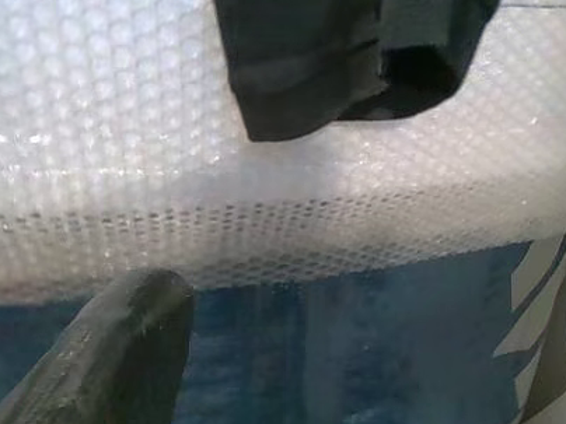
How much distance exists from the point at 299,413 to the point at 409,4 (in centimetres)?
31.7

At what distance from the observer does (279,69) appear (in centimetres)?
22.6

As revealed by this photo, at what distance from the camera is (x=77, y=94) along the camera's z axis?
0.233 m

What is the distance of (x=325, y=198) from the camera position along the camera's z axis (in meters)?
0.313

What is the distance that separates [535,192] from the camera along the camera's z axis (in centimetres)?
35.8

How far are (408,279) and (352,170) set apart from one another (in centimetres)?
10.7

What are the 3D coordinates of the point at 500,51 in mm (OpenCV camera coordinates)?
(112, -83, 286)

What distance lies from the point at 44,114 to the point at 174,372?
0.174m

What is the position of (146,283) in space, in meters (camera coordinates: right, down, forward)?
(-0.021, 0.011, 0.088)

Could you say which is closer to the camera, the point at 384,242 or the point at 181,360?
the point at 181,360

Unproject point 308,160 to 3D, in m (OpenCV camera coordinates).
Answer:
(0.013, -0.026, 0.291)

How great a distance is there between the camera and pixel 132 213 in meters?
0.276

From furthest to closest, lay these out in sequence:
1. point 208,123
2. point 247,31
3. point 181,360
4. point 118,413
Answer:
point 208,123 → point 247,31 → point 181,360 → point 118,413

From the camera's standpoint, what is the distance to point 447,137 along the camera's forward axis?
308mm

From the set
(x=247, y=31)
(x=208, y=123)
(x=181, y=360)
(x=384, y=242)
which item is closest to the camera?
(x=181, y=360)

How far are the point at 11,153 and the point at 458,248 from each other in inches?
10.45

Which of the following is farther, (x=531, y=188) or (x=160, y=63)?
(x=531, y=188)

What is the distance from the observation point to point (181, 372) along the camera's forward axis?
0.097 m

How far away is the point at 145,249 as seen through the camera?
0.294 metres

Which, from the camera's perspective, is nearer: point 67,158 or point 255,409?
point 67,158

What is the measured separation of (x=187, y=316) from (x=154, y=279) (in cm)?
1.1

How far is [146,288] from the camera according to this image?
0.086m

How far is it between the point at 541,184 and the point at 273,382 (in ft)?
0.733
